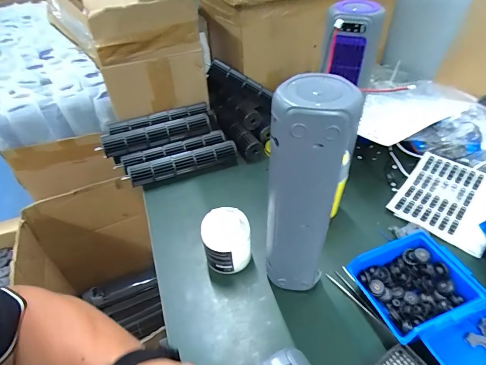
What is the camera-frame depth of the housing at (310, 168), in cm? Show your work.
Edge pixels: (323, 73), (280, 288)
Actual span parallel to the image plane ≈ 27.2 cm
Span in the image = sqrt((323 - 280)^2 + (288 - 73)^2) = 219 px
Focal length ≈ 330 px
Depth = focal length * actual span / span in the image = 330 * 27.2 / 219 = 41.0 cm
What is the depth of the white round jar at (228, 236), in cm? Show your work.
Edge pixels: (225, 206), (225, 274)
Actual span parallel to the image plane ≈ 10.8 cm
Span in the image = 274 - 206 = 68 px
Depth = focal length * actual span / span in the image = 330 * 10.8 / 68 = 52.4 cm
